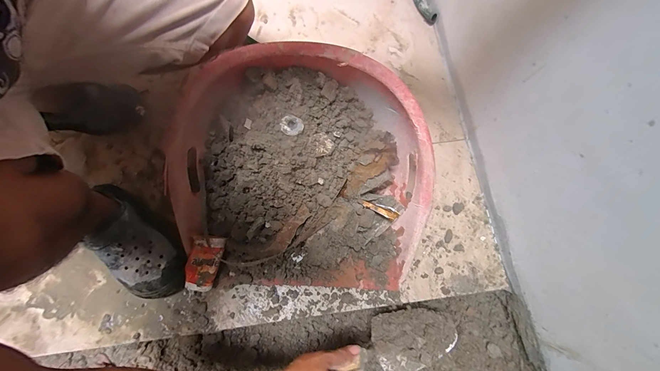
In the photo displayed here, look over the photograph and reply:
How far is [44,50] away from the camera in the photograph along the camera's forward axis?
0.35 m

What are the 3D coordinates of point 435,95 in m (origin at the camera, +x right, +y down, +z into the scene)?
(0.231, -0.197, 0.628)

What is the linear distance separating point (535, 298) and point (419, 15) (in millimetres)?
630

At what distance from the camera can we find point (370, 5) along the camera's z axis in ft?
2.26

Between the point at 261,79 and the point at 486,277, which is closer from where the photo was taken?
the point at 261,79

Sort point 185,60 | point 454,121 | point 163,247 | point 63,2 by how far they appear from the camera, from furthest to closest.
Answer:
1. point 454,121
2. point 163,247
3. point 185,60
4. point 63,2

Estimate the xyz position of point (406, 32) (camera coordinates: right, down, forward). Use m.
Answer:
(0.178, -0.356, 0.664)

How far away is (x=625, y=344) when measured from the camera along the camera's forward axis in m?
0.32

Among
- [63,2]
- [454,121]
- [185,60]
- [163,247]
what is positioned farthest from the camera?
[454,121]

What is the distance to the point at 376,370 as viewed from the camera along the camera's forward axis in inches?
21.15

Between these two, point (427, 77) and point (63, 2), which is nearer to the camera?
point (63, 2)

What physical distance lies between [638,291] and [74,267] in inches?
32.88

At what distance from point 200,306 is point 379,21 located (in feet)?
2.35

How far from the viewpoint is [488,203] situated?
0.55 m

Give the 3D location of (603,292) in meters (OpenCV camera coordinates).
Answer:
(0.324, 0.127, 0.338)

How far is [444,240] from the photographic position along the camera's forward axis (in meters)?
0.54

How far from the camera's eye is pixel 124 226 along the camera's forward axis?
475 mm

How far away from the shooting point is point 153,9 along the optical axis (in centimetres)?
39.8

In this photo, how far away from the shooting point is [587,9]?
0.32 metres

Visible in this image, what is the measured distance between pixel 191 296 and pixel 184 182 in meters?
0.20

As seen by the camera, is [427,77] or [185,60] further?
[427,77]

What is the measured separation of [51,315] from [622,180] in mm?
862

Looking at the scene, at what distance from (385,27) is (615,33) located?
1.509ft
